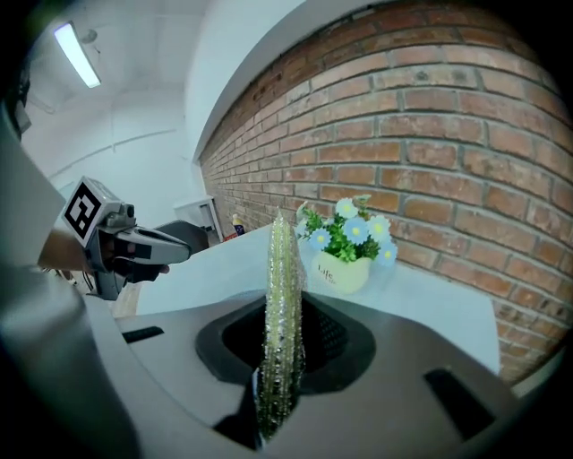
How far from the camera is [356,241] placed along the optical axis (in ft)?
0.528

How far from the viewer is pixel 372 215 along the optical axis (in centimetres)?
31.7

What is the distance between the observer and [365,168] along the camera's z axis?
0.291 meters

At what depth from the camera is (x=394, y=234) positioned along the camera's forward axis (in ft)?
0.936

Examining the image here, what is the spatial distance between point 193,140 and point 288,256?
6.450 ft

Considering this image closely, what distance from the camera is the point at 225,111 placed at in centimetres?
65.9

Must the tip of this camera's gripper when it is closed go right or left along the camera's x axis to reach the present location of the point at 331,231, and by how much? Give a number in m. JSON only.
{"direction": "right", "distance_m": 0.077}

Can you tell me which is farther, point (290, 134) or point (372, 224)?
point (290, 134)

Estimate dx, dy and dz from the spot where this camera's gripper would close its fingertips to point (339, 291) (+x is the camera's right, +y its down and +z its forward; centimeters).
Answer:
(10.9, 7.4, 13.7)

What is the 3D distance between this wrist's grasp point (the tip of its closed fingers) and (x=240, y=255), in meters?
0.331

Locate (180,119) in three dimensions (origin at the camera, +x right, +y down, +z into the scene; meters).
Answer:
(-1.975, -1.974, 1.706)

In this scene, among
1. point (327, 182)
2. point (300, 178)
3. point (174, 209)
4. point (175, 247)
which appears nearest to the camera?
point (175, 247)

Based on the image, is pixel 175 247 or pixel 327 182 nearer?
pixel 175 247

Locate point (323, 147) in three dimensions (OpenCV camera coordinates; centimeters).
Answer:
(10.5, -23.2, 35.8)

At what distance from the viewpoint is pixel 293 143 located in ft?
1.433

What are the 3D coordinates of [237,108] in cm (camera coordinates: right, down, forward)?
(-29.9, -70.4, 63.2)

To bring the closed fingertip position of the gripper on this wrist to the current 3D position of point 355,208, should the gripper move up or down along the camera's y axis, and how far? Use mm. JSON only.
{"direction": "up", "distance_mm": 83}

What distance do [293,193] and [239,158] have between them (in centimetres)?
52.4

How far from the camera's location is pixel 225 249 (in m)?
0.445

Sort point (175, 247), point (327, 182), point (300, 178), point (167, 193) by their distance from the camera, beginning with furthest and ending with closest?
point (167, 193)
point (300, 178)
point (327, 182)
point (175, 247)

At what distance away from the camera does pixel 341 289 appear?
24.0cm

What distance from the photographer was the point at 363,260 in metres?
0.226

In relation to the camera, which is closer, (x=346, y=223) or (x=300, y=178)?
(x=346, y=223)

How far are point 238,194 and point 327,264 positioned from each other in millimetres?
914

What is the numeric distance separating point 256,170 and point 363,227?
65.5 cm

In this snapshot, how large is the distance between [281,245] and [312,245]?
0.458ft

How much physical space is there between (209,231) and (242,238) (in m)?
2.465
